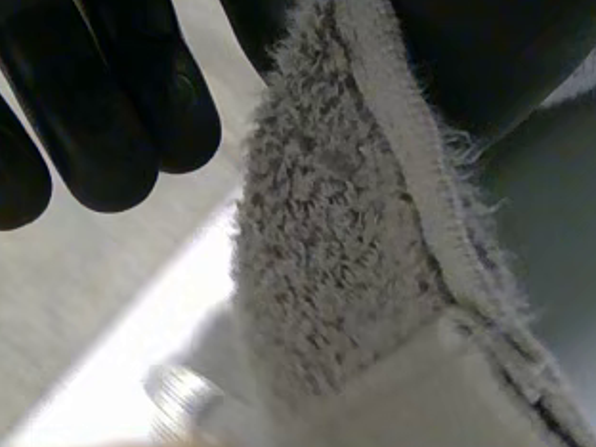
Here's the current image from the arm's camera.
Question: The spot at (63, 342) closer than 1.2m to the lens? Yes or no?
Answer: yes

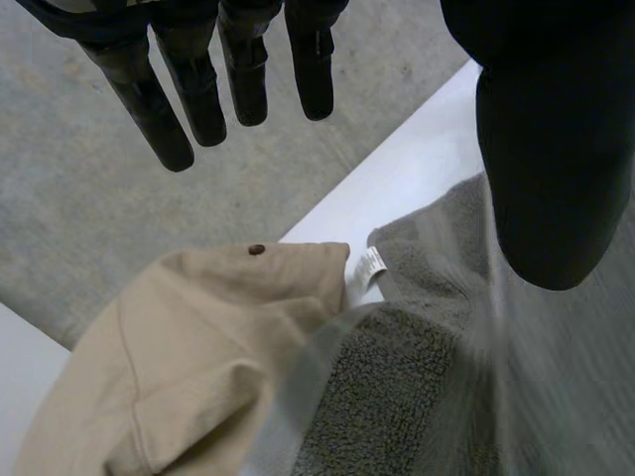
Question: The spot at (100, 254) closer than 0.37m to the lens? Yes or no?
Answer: no

